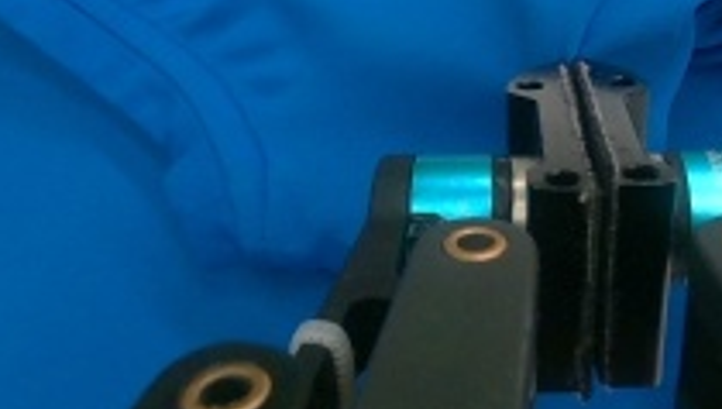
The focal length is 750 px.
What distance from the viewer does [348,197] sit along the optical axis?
163 mm

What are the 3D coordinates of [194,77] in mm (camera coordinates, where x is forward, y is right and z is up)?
(183, -38, 30)

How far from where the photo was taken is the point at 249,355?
0.06 m

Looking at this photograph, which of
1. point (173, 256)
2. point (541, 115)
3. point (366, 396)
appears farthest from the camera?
point (173, 256)

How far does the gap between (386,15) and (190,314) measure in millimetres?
79

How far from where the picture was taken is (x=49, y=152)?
204 mm

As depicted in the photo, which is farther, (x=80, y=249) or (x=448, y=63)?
(x=80, y=249)

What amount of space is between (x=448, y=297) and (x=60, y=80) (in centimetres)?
17.2

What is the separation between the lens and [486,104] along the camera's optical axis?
0.16m

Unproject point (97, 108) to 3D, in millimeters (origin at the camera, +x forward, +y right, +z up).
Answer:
(204, -66, 25)

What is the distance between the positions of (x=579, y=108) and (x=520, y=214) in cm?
2.8

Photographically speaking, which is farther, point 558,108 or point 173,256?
point 173,256

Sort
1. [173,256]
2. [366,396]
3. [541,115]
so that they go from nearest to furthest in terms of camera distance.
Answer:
[366,396] < [541,115] < [173,256]

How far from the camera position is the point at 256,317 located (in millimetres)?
171

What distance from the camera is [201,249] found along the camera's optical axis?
17.7 centimetres

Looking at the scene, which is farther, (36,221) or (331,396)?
(36,221)

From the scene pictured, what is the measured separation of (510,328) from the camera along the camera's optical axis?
0.06 meters

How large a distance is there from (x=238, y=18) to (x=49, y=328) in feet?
0.27

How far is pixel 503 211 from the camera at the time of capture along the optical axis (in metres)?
0.09

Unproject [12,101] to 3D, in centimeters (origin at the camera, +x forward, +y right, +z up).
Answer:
(21.4, -9.0, 2.8)

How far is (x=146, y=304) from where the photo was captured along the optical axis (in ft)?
0.59

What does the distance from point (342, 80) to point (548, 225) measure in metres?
0.10

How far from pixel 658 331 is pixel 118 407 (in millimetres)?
119
